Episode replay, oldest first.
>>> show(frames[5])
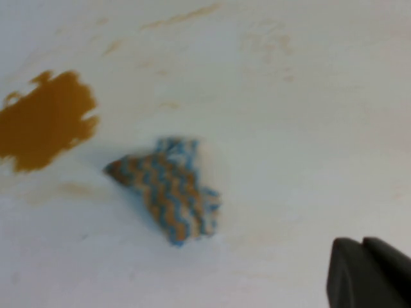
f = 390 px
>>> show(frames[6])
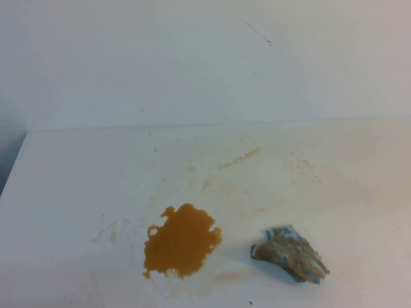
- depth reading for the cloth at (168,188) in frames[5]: 370 millimetres
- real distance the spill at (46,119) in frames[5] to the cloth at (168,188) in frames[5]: 176 millimetres
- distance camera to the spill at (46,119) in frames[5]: 440 millimetres
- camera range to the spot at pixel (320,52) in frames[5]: 432 millimetres
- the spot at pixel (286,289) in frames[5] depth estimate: 323 millimetres
